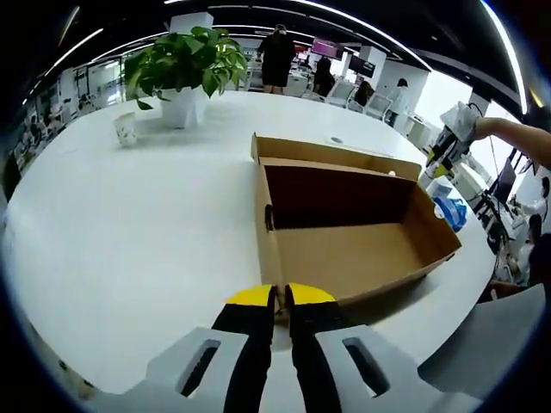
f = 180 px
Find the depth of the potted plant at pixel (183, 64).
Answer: The z-distance from the camera to the potted plant at pixel (183, 64) is 10.9 inches.
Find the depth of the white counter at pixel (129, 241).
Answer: The z-distance from the camera to the white counter at pixel (129, 241) is 7.4 inches.
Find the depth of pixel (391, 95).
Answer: The z-distance from the camera to pixel (391, 95) is 100.5 inches.
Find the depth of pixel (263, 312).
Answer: The z-distance from the camera to pixel (263, 312) is 3.1 inches.
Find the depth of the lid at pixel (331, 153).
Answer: The z-distance from the camera to the lid at pixel (331, 153) is 14.9 inches.
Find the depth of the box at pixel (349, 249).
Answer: The z-distance from the camera to the box at pixel (349, 249) is 9.8 inches.
